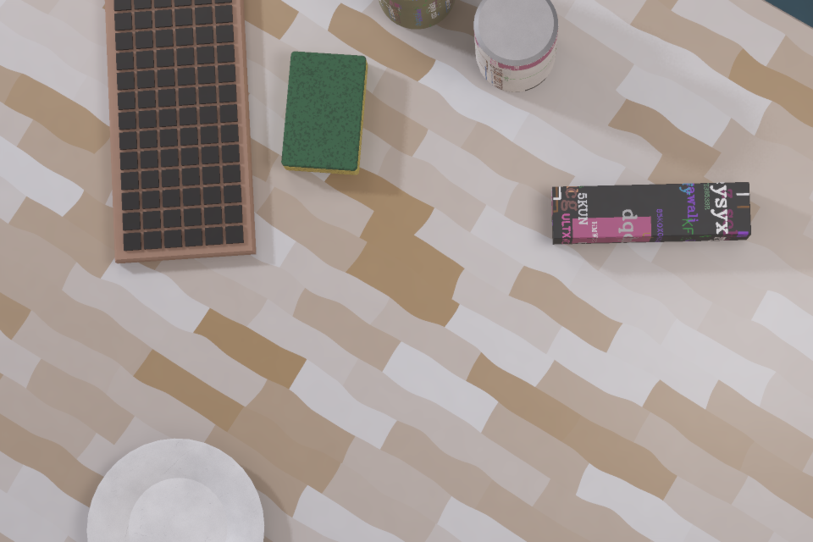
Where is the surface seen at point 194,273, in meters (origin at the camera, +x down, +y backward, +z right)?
(0.003, -1.728, -0.197)

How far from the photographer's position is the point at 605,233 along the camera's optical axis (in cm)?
167.6

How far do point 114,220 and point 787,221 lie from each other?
61.8cm

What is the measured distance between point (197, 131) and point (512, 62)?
1.015 feet

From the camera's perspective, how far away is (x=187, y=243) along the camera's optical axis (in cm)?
171.5

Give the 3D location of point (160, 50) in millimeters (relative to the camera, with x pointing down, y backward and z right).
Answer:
(-206, -1741, -230)

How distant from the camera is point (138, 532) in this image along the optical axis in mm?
1696

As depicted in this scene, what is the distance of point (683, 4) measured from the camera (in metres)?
1.74

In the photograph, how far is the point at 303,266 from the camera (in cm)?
172.4

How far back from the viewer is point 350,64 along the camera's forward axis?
1719mm

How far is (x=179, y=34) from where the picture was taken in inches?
68.59

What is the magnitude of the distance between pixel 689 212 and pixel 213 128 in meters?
0.44

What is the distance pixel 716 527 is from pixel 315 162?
490mm

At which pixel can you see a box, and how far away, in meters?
[650, 212], 1.676 meters

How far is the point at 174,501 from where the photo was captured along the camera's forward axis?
1.70 meters

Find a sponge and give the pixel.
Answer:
(324,113)
